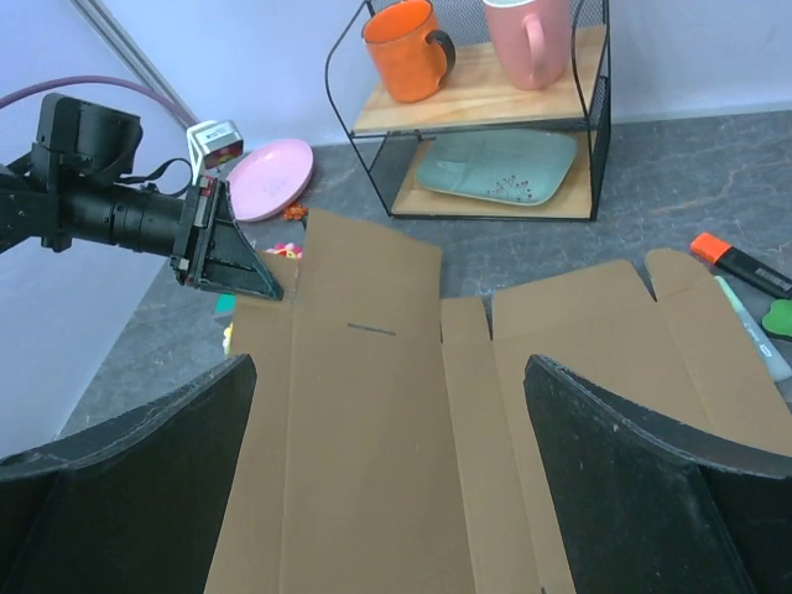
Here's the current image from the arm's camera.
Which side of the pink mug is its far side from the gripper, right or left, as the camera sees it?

right

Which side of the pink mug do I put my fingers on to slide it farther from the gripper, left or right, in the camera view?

left

